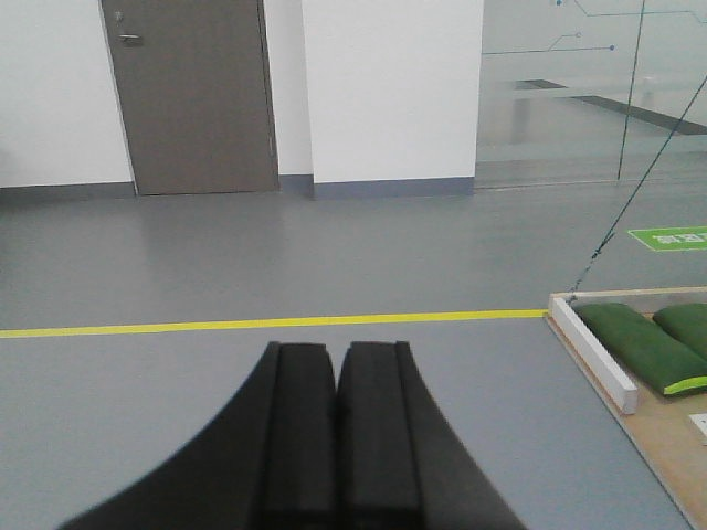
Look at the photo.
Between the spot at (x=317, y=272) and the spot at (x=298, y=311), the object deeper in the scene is the spot at (x=317, y=272).
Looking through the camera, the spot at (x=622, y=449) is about 1.31 meters away.
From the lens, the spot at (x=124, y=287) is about 2.29 meters away.
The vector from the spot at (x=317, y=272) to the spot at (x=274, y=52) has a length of 1.55 meters.
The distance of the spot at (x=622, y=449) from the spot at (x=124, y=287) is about 1.88 meters.
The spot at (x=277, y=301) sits 2.11 meters from the camera.
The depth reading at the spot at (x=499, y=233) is 2.64 meters.
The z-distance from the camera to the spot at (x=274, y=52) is 3.22 meters.
